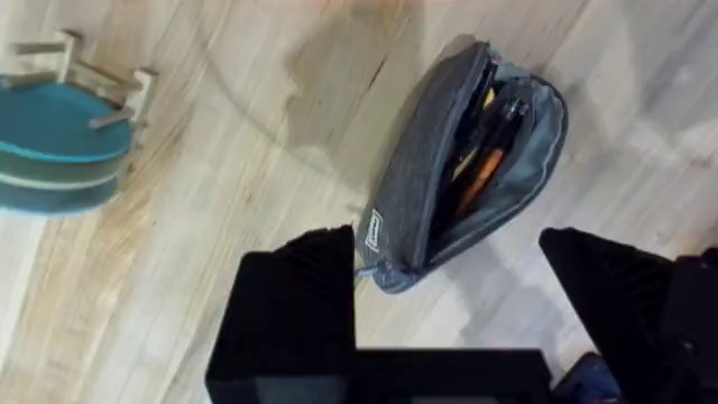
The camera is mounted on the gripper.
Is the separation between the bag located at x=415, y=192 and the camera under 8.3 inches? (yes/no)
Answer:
no
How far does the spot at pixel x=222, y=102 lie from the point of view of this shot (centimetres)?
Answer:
37.9 centimetres
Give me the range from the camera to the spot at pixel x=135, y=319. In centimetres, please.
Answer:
46.1 centimetres
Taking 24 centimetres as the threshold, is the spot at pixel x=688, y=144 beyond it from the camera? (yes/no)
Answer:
yes
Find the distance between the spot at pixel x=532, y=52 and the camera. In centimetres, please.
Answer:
36.9 centimetres
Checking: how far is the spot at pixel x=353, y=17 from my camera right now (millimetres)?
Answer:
355 millimetres
